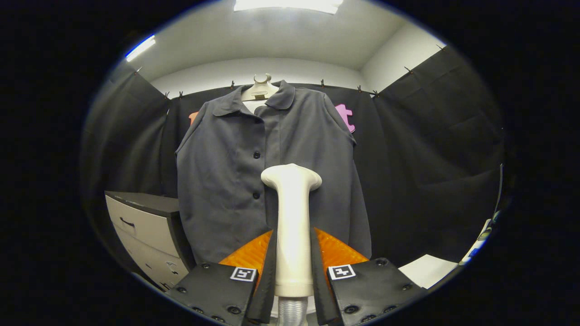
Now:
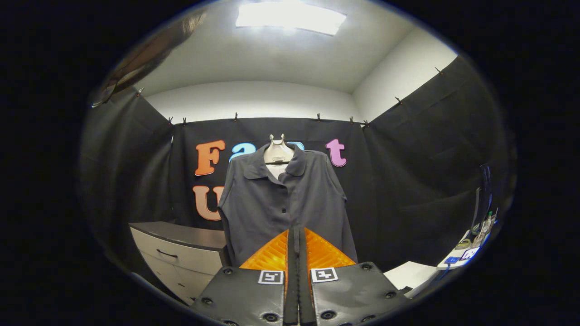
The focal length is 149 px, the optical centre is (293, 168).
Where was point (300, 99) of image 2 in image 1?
[304, 72]
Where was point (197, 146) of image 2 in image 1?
[190, 115]
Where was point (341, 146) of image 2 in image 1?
[349, 112]
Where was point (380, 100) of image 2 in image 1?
[389, 73]
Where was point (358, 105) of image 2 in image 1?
[366, 80]
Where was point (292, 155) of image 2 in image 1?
[277, 89]
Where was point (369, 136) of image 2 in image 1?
[380, 106]
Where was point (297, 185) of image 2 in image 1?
[280, 121]
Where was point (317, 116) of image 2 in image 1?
[321, 82]
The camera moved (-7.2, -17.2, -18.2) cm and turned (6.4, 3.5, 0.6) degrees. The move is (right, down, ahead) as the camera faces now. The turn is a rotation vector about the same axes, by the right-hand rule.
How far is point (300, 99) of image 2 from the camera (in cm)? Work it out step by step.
In image 1: (304, 72)
Lens distortion: too large to triangulate
Depth ≈ 217.8 cm
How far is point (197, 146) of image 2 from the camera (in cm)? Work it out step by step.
In image 1: (190, 115)
Lens distortion: too large to triangulate
Depth ≈ 117.4 cm
